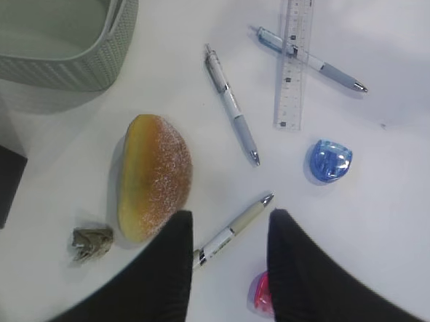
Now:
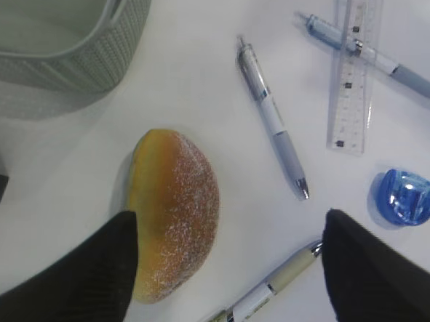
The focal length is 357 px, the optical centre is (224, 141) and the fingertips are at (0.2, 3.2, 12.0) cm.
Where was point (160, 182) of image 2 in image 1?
[147, 149]
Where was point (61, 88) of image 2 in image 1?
[70, 87]
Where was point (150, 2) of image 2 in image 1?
[135, 19]
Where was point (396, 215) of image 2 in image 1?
[322, 173]
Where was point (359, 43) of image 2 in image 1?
[295, 47]
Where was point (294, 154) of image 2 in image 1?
[248, 132]
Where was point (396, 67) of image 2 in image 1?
[323, 65]
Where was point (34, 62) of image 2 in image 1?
[54, 64]
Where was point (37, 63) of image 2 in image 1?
[56, 65]
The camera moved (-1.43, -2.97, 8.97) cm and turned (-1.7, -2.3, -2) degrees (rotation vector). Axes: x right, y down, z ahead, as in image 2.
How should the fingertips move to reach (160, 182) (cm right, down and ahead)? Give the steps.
Same point in image 1: (147, 149)
Lens distortion: small
With the camera's turn undone = (147, 149) rotated by (1.7, 2.3, 2) degrees = (162, 136)
Parallax in y = 136 - 182 = -46 px
Pixels from centre = 136 - 141 = -5 px
Depth = (focal length * move down - pixels from centre * move ahead) / parallax = (357 * (-2.97) - (-5) * 8.97) / (-46) = (-1060.29 - (-44.85)) / (-46) = -1015.44 / (-46) = 22.1 cm
Right of the camera = (x - centre x) * depth / focal length = (160 - 224) * 22.1 / 357 = -4.0 cm
Down from the camera = (y - centre y) * depth / focal length = (182 - 141) * 22.1 / 357 = 2.5 cm
From the fingertips = (right, down, depth) - fingertips = (-4.0, 2.5, 22.1) - (0.2, 3.2, 12.0) = (-4.2, -0.7, 10.1) cm
Between the fingers? no
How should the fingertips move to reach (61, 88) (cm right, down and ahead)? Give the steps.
Same point in image 1: (70, 87)
Lens distortion: small
With the camera's turn undone = (70, 87) rotated by (1.7, 2.3, 2) degrees = (88, 72)
Parallax in x = 88 - 61 = 27 px
Pixels from centre = 88 - 224 = -136 px
Depth = (focal length * move right - pixels from centre * move ahead) / parallax = (357 * (-1.43) - (-136) * 8.97) / 27 = (-510.51 - (-1219.92)) / 27 = 709.41 / 27 = 26.3 cm
Right of the camera = (x - centre x) * depth / focal length = (61 - 224) * 26.3 / 357 = -12.0 cm
Down from the camera = (y - centre y) * depth / focal length = (88 - 141) * 26.3 / 357 = -3.9 cm
From the fingertips = (right, down, depth) - fingertips = (-12.0, -3.9, 26.3) - (0.2, 3.2, 12.0) = (-12.2, -7.1, 14.3) cm
Between the fingers? no
